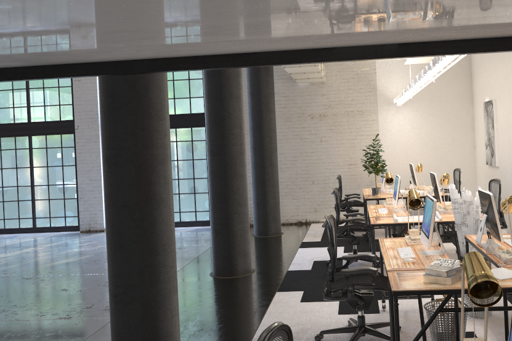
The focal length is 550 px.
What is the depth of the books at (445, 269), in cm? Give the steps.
Edge pixels: (424, 268), (461, 270)
Actual size ≈ 25.1 cm
Size in pixels = sqrt((461 - 424)^2 + (270 - 268)^2) = 37 px
Depth = focal length * actual size / size in pixels = 550 * 25.1 / 37 = 373.1 cm
